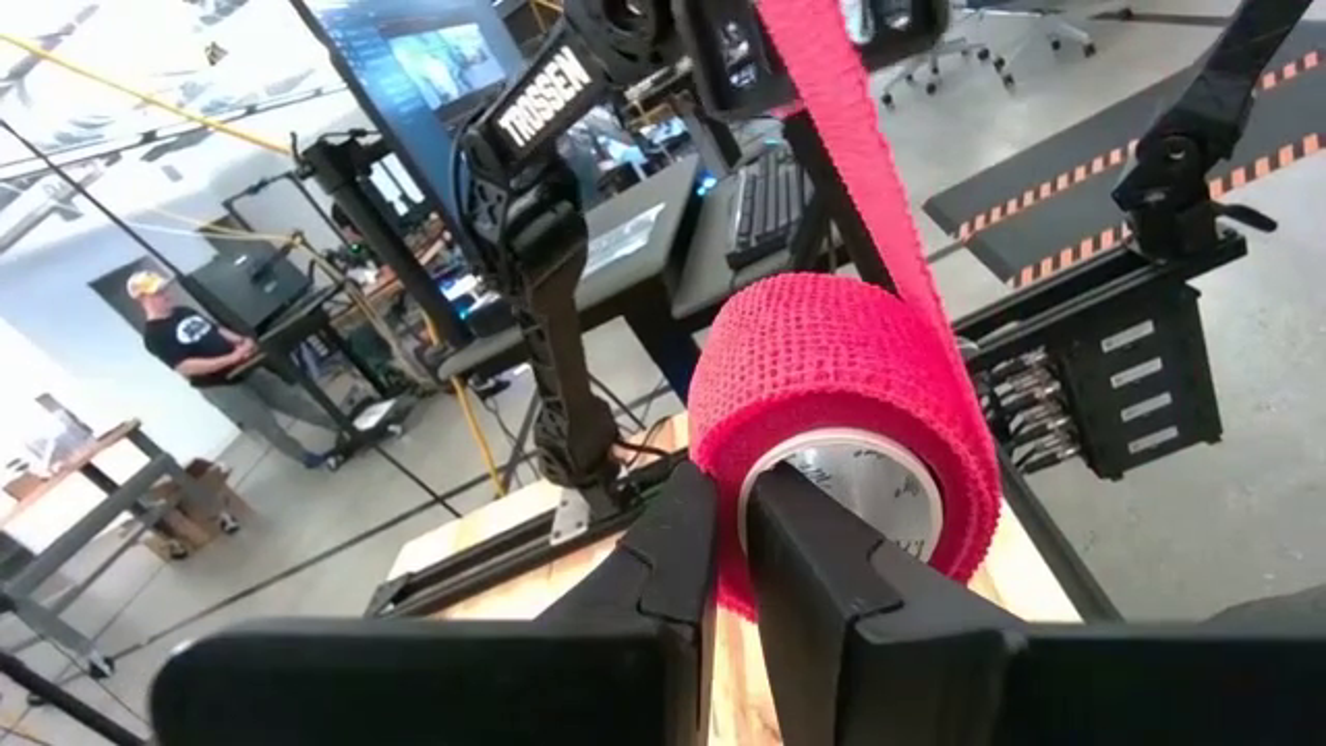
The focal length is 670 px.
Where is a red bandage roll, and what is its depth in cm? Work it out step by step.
Pixel: (825, 363)
Edge pixels: (693, 458), (969, 411)
Size in pixels = sqrt((969 - 693)^2 + (458 - 411)^2) = 280 px
True size ≈ 4.1 cm
Depth = focal length * true size / size in pixels = 670 * 4.1 / 280 = 9.8 cm
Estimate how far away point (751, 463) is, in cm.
9.6
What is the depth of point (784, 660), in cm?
8.1
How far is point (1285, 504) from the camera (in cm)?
124.8
